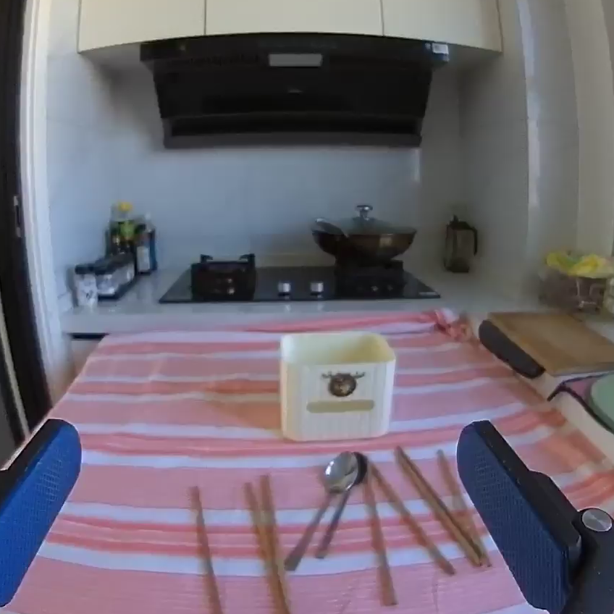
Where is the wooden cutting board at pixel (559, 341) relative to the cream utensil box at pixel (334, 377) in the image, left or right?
Right

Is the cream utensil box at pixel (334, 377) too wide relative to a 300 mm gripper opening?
No

